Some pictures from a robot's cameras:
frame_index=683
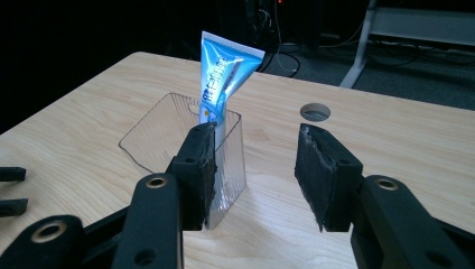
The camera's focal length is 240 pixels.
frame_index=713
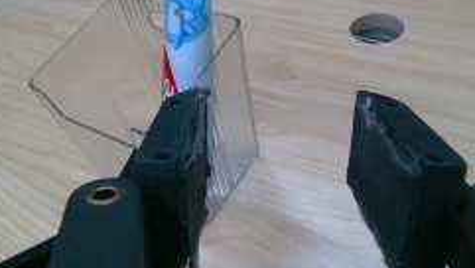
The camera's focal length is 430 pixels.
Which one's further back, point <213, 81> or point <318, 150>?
Point <318, 150>.
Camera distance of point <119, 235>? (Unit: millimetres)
62 mm.
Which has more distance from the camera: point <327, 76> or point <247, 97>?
Point <327, 76>.
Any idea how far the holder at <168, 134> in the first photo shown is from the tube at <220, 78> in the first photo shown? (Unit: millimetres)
138 mm.
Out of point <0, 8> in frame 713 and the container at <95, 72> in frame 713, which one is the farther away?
Point <0, 8> in frame 713.
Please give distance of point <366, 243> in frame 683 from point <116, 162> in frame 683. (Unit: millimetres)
399 mm.
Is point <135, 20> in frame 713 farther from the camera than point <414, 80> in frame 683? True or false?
False.
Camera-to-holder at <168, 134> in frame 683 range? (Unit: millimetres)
319 mm.
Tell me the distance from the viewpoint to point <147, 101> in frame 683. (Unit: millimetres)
506 mm.
